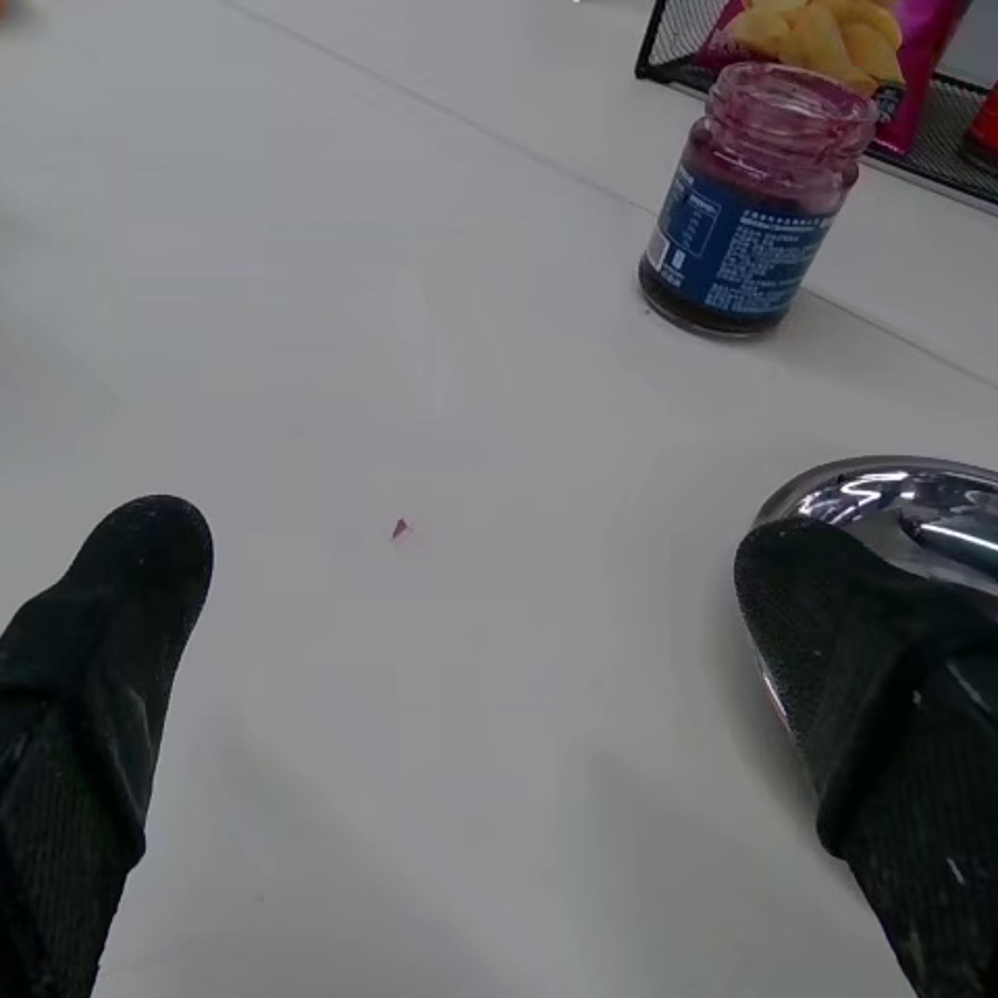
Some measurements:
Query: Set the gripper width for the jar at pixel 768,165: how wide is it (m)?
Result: 0.054 meters
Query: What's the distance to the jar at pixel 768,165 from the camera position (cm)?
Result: 25.3 centimeters
